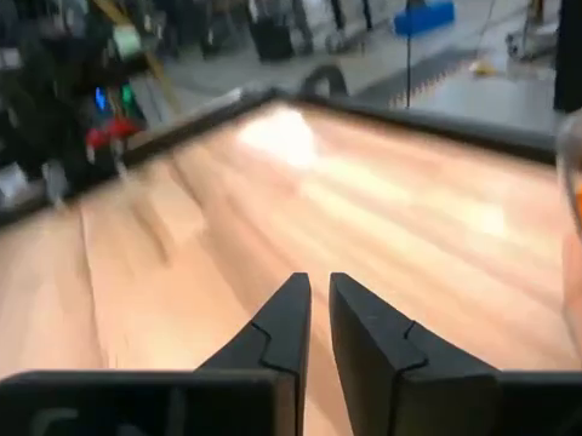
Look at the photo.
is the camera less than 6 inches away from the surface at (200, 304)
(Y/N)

N

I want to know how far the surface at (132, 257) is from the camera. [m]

About 0.422 meters

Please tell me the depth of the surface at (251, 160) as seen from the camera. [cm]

About 54.9 centimeters

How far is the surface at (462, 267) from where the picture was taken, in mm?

About 278 millimeters

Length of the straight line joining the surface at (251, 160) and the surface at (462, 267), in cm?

About 34.4 centimeters

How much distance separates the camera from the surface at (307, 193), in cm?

About 42.7 centimeters

